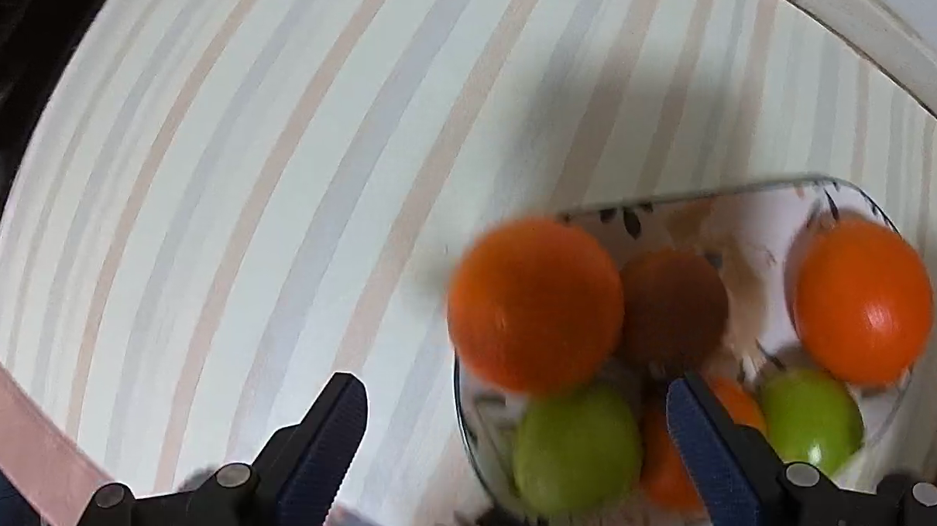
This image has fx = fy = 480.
The tangerine at pixel (534, 302) appears at a camera distance of 14.7 cm.
A gripper closing on the tangerine at pixel (534, 302) needs an opening of about 6.0 cm.
The distance separating the tangerine at pixel (534, 302) and the green apple at pixel (578, 452) is roughly 6.0 cm.
